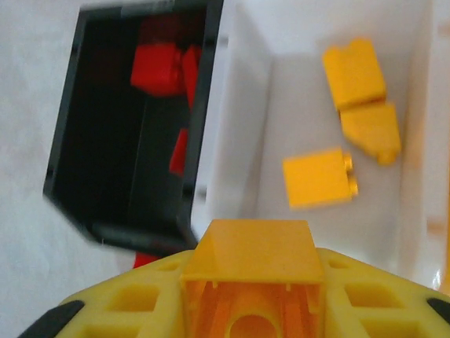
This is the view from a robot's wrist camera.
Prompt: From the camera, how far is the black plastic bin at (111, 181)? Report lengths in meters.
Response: 0.26 m

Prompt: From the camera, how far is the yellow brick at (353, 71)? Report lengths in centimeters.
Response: 19 cm

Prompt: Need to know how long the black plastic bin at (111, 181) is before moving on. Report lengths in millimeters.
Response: 178 mm

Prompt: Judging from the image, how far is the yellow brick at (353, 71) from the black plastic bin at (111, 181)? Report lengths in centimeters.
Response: 21 cm

